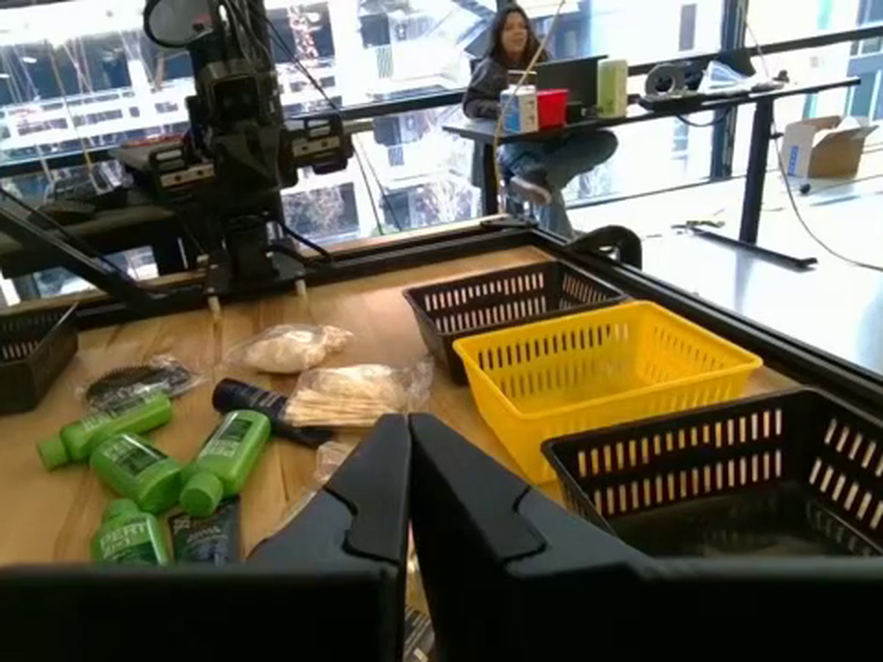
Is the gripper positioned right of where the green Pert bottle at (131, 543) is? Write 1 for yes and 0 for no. 1
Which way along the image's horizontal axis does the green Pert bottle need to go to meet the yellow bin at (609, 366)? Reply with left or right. right
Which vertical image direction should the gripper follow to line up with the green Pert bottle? down
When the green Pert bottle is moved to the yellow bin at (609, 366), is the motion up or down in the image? up
